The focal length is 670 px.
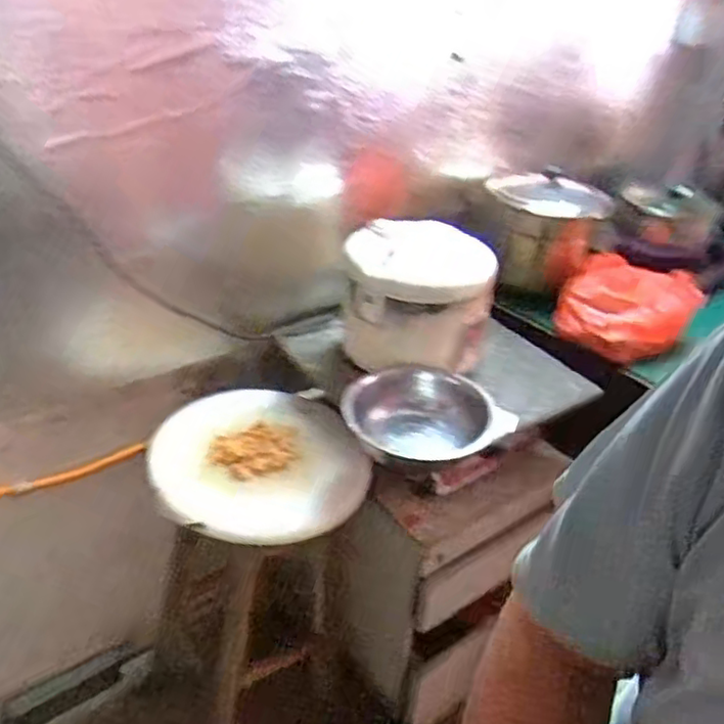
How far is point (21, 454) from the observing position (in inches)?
48.80

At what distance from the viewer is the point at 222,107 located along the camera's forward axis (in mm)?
1260

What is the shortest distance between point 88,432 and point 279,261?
0.59 meters

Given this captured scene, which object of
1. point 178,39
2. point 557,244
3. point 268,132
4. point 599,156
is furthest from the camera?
point 599,156

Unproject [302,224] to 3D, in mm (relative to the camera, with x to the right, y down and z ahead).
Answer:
(-133, -306, 1501)

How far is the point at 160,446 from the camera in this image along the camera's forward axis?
116.5 cm

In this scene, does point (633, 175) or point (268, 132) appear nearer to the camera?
point (268, 132)

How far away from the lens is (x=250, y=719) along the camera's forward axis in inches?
54.78

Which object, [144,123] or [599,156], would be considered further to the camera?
[599,156]

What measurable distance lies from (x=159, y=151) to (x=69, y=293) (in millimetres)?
368

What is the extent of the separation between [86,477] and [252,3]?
920 mm

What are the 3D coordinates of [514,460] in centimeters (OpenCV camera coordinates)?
(29.3, 18.9, 129.2)

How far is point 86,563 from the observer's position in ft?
4.45

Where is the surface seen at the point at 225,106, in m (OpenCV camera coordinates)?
(-0.255, -0.477, 1.261)

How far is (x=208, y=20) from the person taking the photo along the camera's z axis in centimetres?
113.9

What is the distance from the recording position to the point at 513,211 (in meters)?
1.51

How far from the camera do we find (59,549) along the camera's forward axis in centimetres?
132.3

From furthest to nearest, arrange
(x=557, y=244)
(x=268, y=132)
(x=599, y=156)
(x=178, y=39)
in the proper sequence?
(x=599, y=156), (x=557, y=244), (x=268, y=132), (x=178, y=39)

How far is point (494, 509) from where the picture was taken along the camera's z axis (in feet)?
4.18

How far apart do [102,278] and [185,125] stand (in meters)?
0.35

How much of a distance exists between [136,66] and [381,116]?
1.649 ft

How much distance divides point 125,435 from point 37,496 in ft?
0.64

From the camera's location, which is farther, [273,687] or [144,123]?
[273,687]
